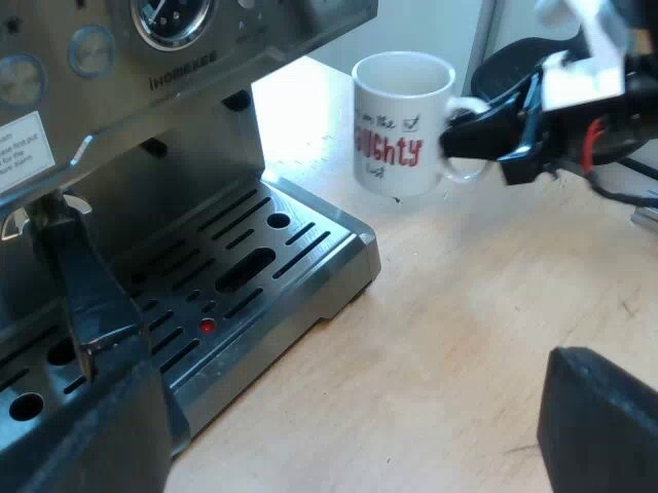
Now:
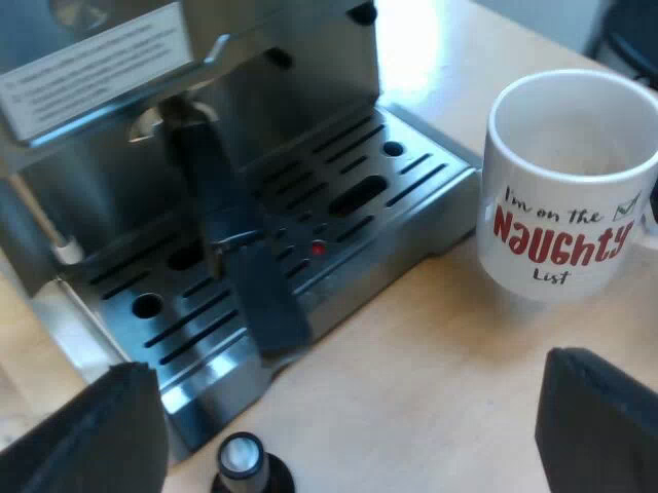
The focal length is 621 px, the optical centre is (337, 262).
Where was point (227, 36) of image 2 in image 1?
[90, 137]
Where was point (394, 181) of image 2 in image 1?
[280, 252]
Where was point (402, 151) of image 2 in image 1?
[287, 222]
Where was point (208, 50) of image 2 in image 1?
[75, 151]
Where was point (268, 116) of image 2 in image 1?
[150, 198]
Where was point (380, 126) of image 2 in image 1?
[265, 199]
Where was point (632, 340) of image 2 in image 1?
[513, 386]
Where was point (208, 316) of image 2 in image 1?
hidden
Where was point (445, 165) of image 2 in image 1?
[329, 233]
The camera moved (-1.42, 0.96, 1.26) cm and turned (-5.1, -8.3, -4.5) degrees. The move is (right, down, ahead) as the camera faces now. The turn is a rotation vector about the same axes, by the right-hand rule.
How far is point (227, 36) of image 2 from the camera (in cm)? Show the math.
Match in image 1: (90, 137)
Lens distortion: small
With the camera's turn undone = (90, 137) rotated by (5.1, 8.3, 4.5) degrees = (197, 70)
Parallax in y = 70 - 36 = 34 px
Pixels from centre = 70 - 262 = -192 px
Depth = (focal length × move down - pixels from centre × move ahead) / parallax = (621 × 0.96 - (-192) × 1.26) / 34 = (596.16 - (-241.92)) / 34 = 838.08 / 34 = 24.6 cm
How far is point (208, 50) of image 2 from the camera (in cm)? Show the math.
Match in image 1: (75, 151)
Lens distortion: small
With the camera's turn undone = (75, 151) rotated by (5.1, 8.3, 4.5) degrees = (182, 83)
Parallax in y = 83 - 50 = 33 px
Pixels from centre = 83 - 262 = -179 px
Depth = (focal length × move down - pixels from centre × move ahead) / parallax = (621 × 0.96 - (-179) × 1.26) / 33 = (596.16 - (-225.54)) / 33 = 821.7 / 33 = 24.9 cm
